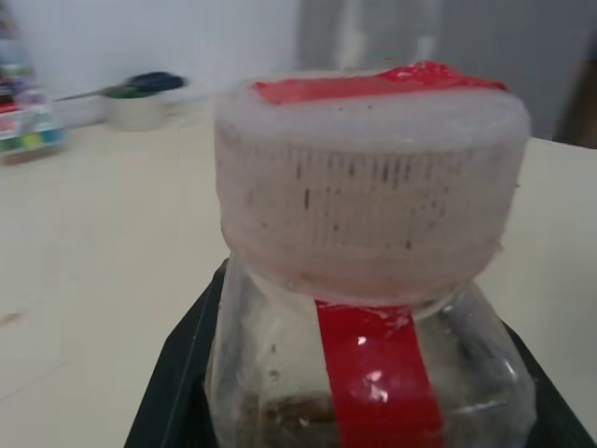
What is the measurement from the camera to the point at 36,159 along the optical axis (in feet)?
1.47

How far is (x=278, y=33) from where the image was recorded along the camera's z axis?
2.735ft

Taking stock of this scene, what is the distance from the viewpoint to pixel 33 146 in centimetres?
43.1

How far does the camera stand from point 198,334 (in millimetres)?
70

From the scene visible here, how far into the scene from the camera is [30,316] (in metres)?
0.23

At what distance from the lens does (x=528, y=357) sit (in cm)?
7.3

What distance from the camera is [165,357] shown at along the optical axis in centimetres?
6.9

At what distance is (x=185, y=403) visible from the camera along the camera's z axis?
2.36 inches

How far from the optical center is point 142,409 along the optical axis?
6.1 centimetres
